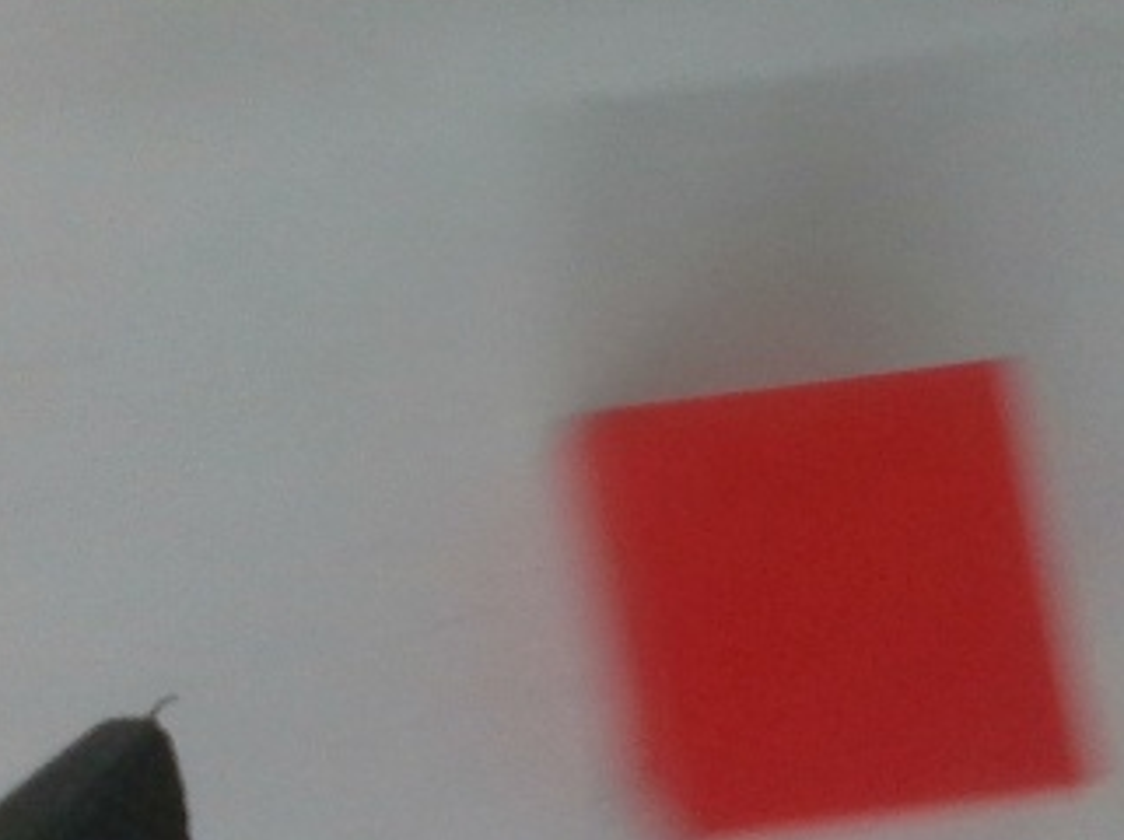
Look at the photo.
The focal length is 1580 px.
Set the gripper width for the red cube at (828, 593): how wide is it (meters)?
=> 0.052 meters.
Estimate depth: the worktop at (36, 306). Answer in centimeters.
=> 22.3 centimeters.
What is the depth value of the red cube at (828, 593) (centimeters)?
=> 18.6 centimeters.
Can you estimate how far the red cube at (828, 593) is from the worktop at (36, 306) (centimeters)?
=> 11.9 centimeters.
